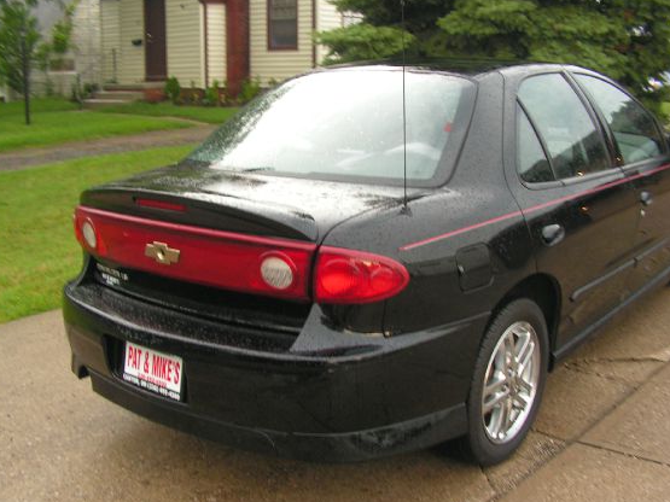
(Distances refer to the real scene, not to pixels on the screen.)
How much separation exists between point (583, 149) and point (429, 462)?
68.7 inches

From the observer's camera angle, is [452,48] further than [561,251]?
Yes

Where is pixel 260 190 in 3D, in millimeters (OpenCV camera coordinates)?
(-282, -229, 3015)

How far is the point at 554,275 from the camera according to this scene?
3404 mm

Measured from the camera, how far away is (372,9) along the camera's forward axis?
943cm

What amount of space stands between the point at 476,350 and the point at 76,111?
17532mm

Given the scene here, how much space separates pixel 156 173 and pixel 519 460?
78.0 inches

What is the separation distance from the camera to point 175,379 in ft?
9.36

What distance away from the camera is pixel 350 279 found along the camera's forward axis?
2585 mm

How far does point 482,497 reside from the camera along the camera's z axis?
304 cm

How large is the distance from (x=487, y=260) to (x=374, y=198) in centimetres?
48

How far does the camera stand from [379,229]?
2697 millimetres

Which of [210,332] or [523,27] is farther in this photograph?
[523,27]

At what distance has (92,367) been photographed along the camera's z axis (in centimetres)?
324

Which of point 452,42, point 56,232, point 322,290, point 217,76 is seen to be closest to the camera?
point 322,290

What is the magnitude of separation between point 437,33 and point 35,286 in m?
5.49

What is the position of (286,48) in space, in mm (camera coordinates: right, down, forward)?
(-1212, -5075, 20181)

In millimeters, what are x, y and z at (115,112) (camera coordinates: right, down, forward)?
(-4993, -3140, 18234)

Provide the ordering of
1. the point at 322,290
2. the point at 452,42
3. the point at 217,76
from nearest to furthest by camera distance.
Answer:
the point at 322,290 < the point at 452,42 < the point at 217,76

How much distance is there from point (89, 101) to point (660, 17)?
51.7 feet

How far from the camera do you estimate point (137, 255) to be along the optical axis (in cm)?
305

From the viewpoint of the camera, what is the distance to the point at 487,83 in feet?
11.4

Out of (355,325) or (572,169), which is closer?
(355,325)
